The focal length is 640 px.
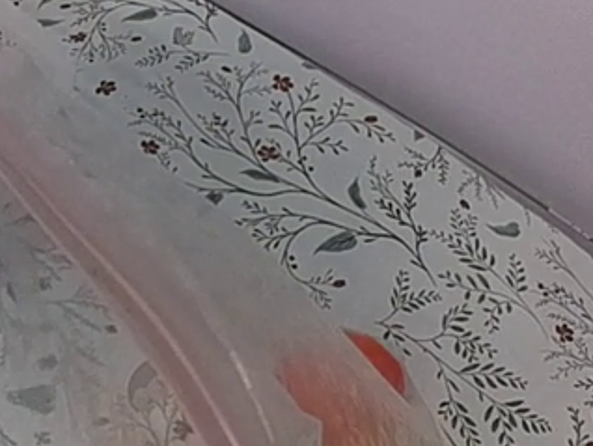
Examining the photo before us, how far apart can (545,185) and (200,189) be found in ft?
0.909

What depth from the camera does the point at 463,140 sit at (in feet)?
1.699

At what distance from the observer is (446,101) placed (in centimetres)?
50.2

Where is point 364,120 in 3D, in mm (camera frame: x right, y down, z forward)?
(56, -83, 510)

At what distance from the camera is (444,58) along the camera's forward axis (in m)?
0.474

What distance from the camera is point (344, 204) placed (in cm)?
46.6

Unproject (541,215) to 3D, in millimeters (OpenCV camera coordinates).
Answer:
(204, -5, 504)

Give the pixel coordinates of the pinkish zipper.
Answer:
(99, 260)

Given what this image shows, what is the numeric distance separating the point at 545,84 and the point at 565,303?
6.32 inches

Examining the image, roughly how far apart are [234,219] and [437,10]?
0.703 feet

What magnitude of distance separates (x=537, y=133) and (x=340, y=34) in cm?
18.3

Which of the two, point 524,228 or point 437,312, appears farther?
point 524,228

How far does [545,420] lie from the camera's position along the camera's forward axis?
395mm

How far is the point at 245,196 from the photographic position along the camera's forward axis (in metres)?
0.458

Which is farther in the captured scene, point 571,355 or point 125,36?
point 125,36

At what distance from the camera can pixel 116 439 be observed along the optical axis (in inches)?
14.28

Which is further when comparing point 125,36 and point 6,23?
point 125,36

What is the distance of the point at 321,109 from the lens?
0.511 m
